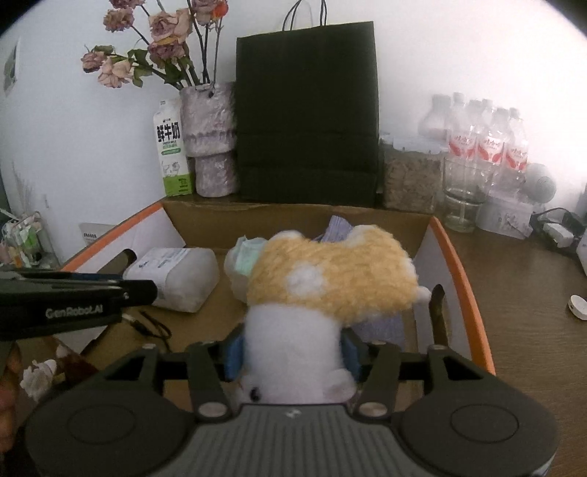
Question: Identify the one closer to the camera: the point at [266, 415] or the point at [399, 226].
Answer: the point at [266, 415]

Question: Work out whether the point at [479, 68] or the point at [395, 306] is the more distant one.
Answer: the point at [479, 68]

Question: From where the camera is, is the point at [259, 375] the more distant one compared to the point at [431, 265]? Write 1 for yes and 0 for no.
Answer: 0

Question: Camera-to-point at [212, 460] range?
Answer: roughly 3.9 cm

